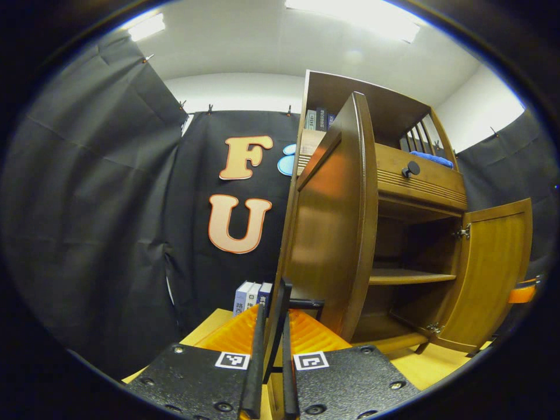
Looking at the books seen at column 252, row 293 and the cabinet seen at column 417, row 175, the one further back is the books.
From the look of it, point column 163, row 226 is 79.8 cm from the camera.
Looking through the camera, point column 252, row 76 is about 163.4 cm away.
In the real scene, the books seen at column 252, row 293 and point column 252, row 76 are separated by 236.7 cm, point to point.
Between point column 140, row 207 and point column 120, row 248, the one closer to the camera is point column 120, row 248.
Between point column 250, row 278 and point column 244, row 332, the one that comes first in depth is point column 244, row 332.
Point column 284, row 163 sits 86.4 cm from the camera.
